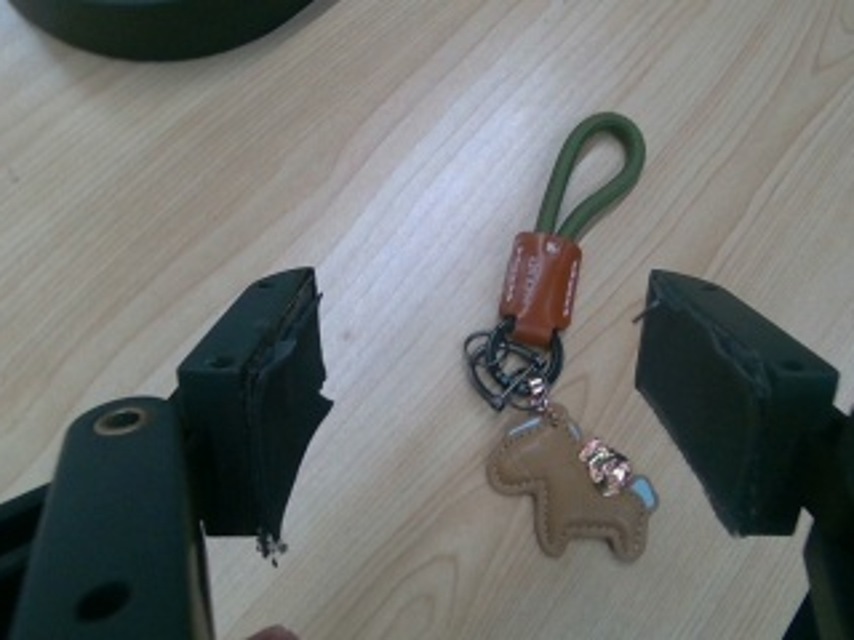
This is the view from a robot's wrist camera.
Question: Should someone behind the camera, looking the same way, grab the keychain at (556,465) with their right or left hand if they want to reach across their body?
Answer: left

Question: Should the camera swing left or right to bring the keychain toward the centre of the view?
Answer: right

